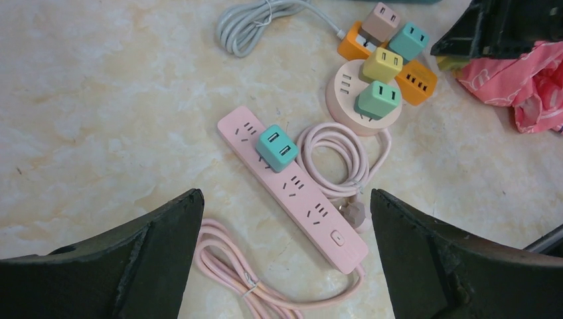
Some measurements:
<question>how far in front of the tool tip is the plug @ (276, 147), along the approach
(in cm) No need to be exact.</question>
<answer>11</answer>
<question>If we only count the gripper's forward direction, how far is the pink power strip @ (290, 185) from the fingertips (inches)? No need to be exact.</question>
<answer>4</answer>
